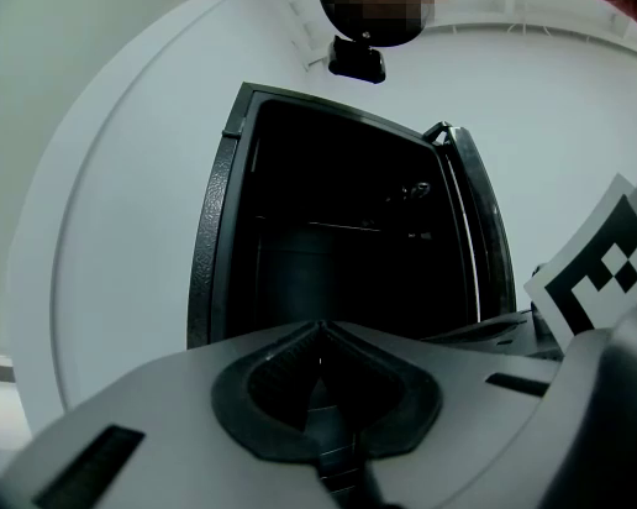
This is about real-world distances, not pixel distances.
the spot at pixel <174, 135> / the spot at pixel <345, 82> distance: 1481 mm
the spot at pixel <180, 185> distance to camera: 437 mm
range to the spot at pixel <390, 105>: 974 mm
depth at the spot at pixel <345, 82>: 1161 mm
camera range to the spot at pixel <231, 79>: 514 mm
